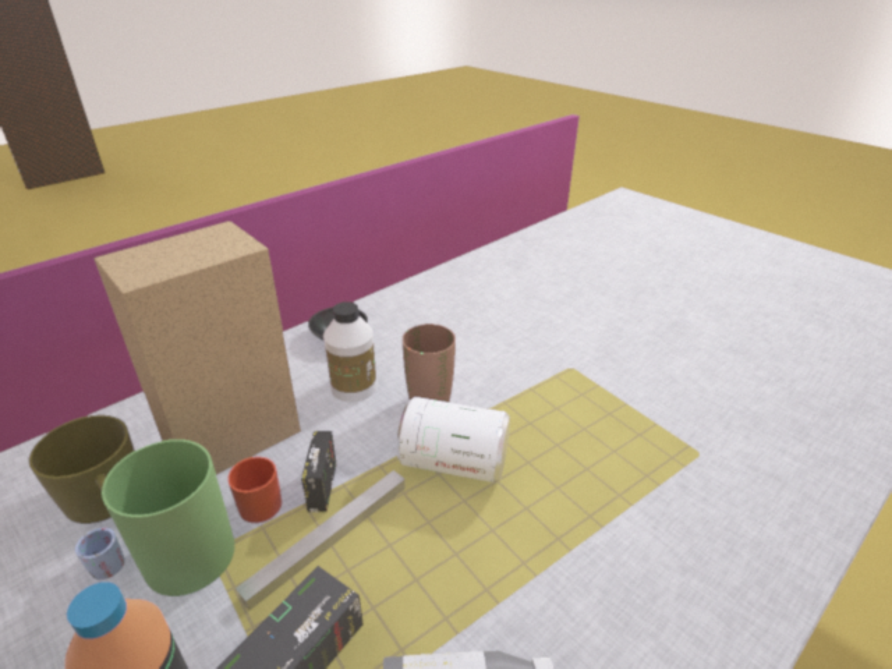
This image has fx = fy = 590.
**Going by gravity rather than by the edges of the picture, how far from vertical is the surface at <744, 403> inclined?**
90°

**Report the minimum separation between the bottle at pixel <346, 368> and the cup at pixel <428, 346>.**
43 mm

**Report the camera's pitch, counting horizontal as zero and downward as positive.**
34°

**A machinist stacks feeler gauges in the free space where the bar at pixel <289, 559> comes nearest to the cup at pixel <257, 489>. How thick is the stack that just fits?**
53 mm

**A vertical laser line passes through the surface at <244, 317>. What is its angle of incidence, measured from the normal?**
90°

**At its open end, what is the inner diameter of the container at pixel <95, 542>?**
28 mm

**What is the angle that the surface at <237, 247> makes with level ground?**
0°

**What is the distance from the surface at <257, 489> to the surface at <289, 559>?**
73 mm

